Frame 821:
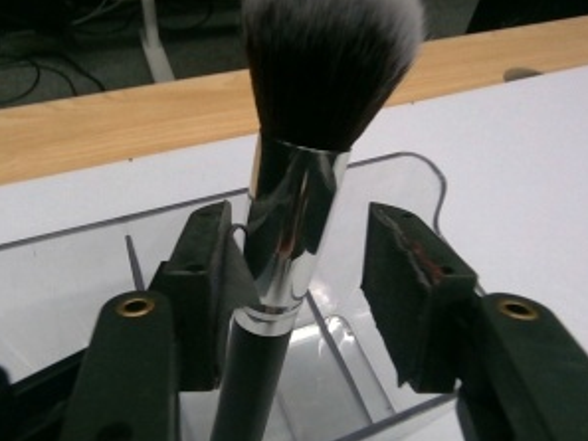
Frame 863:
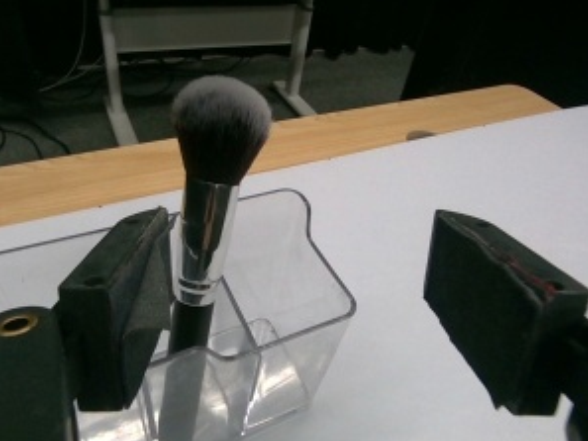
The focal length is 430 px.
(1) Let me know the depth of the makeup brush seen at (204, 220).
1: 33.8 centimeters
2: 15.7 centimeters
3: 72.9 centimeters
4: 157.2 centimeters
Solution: 2
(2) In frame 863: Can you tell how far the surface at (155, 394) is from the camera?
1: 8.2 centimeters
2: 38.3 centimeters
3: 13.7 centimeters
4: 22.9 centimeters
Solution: 3
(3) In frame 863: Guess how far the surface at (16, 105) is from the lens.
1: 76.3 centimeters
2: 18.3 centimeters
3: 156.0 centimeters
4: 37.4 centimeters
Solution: 3
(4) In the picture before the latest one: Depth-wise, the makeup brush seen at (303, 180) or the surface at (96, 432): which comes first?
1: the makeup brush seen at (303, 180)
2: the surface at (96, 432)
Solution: 2
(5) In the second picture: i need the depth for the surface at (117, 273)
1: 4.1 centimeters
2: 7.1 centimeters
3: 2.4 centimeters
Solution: 2
